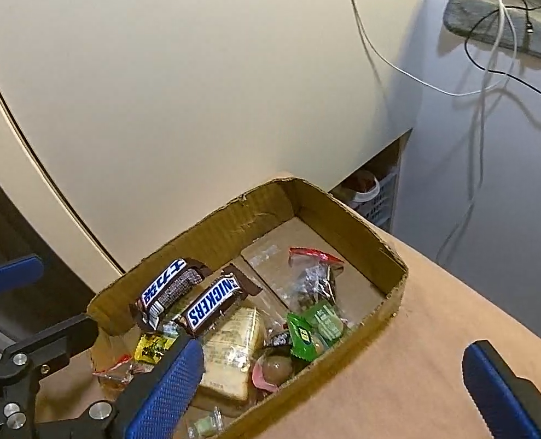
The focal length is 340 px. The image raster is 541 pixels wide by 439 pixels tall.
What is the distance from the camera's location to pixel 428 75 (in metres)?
0.57

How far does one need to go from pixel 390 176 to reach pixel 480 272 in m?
0.35

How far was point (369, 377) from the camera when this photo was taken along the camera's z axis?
0.25 meters

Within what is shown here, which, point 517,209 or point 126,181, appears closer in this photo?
point 126,181

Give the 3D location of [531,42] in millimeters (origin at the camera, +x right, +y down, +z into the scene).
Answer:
(388, -297, 356)

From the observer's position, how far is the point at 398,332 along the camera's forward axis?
273 mm

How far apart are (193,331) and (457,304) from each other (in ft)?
0.79

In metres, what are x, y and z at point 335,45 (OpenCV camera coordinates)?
(0.079, -0.242, 0.415)

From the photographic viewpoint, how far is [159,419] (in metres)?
0.08

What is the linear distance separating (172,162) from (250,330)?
20.0 centimetres

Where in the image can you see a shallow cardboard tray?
(356, 347)

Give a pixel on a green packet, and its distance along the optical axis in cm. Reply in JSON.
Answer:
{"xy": [312, 337], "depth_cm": 26.9}

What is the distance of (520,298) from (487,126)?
1.503 ft

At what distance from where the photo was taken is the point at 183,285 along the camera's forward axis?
28.0 cm

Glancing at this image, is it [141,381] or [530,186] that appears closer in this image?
[141,381]

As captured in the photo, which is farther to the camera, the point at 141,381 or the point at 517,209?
the point at 517,209

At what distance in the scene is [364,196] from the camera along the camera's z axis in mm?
722

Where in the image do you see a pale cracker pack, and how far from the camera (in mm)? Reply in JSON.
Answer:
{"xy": [233, 356], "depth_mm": 250}

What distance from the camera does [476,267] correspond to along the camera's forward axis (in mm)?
744

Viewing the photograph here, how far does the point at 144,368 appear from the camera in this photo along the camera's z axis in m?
0.26
